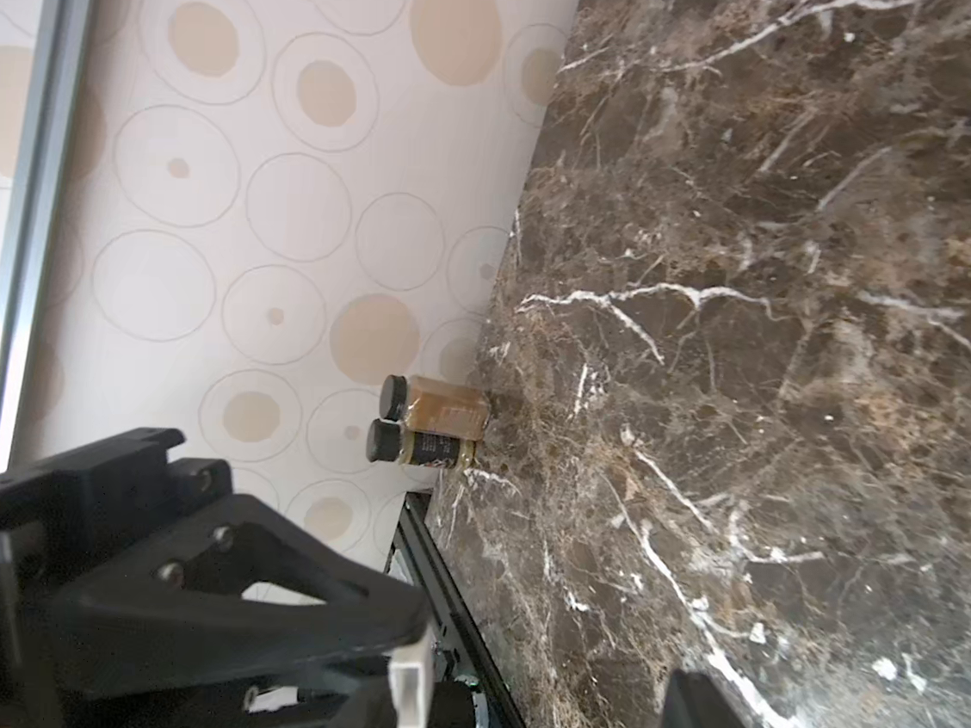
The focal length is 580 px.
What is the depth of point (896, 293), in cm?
27.0
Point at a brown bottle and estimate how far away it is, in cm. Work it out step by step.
Position in the image: (434, 406)
Endpoints: (381, 396), (487, 417)
Size in the image = √((487 − 381)² + (417 − 396)²) = 108 px
Actual size ≈ 11.0 cm
Distance from the camera = focal length × actual size ÷ size in the image = 580 × 11.0 ÷ 108 = 59.1 cm
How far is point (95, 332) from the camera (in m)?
0.57
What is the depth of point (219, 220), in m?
0.58
